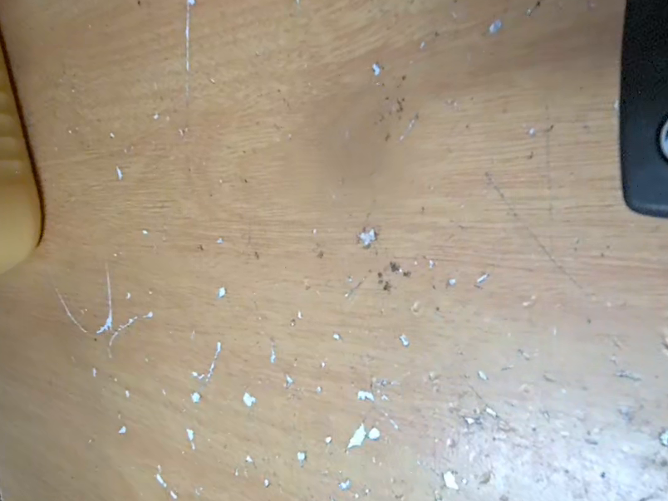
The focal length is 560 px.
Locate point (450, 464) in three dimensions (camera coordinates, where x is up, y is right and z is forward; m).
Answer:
(-0.074, 0.044, 0.203)

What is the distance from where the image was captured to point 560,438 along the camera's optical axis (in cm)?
17.2

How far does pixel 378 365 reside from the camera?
22.1 centimetres

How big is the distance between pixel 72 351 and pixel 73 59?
0.198m

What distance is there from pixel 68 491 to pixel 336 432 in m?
0.351

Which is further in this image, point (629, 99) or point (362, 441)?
point (362, 441)

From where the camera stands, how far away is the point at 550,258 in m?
0.167

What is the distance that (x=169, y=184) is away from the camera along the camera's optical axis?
0.998 ft

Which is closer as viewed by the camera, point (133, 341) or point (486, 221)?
point (486, 221)

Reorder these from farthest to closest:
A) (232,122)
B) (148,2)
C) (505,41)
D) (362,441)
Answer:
(148,2)
(232,122)
(362,441)
(505,41)

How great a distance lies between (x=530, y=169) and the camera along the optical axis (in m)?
0.168

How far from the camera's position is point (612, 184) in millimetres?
152

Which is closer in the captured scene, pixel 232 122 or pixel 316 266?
pixel 316 266

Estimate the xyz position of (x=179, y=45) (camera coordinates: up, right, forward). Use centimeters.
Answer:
(9.3, -7.4, 28.0)

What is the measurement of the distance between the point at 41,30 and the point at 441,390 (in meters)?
0.342

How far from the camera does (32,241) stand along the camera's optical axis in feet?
1.368

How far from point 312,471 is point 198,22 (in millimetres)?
203

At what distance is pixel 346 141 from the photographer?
21.6cm

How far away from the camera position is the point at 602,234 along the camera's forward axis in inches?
6.12

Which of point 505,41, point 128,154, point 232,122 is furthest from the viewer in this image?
point 128,154

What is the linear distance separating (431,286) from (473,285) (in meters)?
0.017

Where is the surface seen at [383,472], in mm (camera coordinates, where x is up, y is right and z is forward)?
(-86, 21, 227)

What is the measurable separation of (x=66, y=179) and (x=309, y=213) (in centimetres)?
23.2
